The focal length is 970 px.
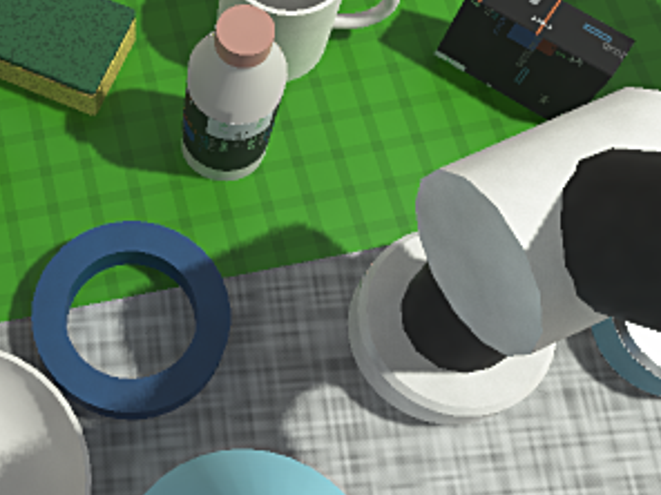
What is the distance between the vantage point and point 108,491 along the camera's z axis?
53.0cm

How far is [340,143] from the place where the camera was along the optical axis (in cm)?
63.2

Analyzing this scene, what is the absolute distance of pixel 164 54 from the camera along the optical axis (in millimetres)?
631

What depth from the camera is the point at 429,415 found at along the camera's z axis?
56.3 centimetres

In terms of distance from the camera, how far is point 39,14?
588mm

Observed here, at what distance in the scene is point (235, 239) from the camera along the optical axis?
59.6 centimetres

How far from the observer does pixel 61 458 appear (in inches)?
20.23

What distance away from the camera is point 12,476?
51.8 centimetres

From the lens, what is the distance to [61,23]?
58.8cm
